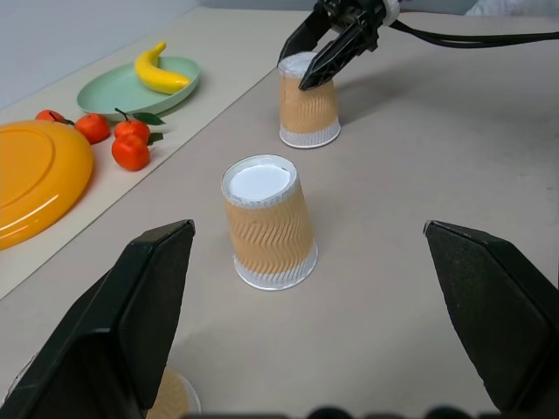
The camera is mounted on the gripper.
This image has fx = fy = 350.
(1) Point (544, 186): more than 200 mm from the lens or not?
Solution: yep
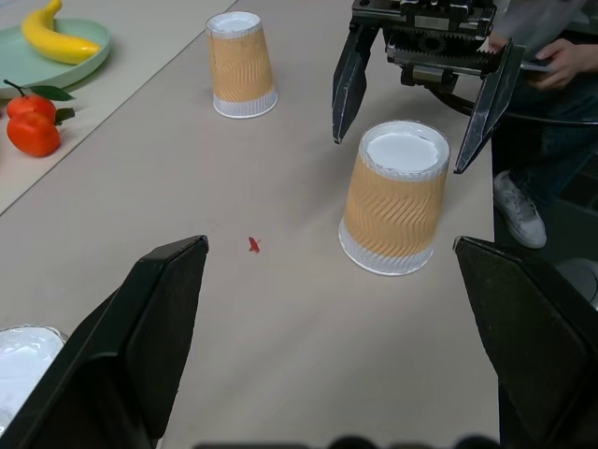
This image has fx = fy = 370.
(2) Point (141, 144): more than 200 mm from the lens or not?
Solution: yep
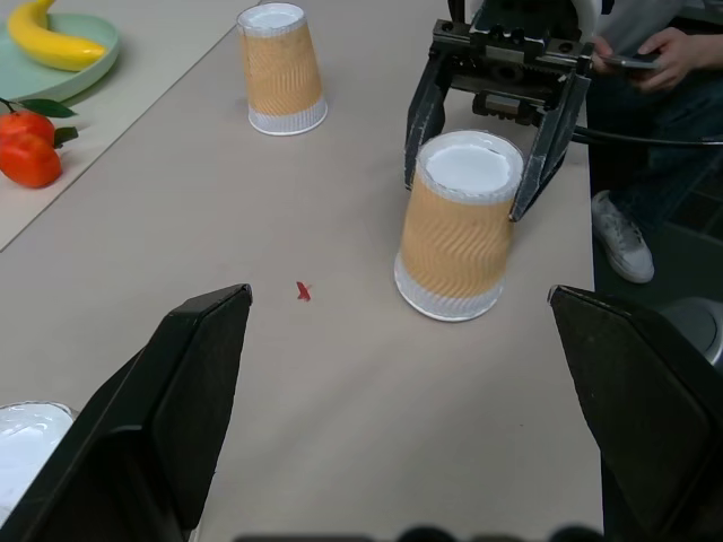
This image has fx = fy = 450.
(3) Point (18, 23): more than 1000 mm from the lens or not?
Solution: nope
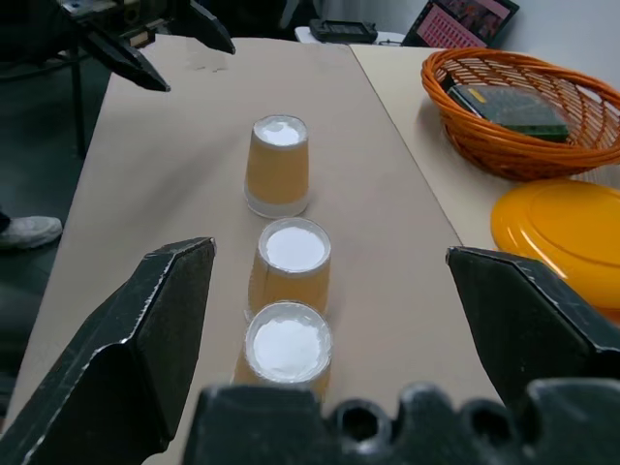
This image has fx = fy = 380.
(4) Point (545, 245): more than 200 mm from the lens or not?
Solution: yep
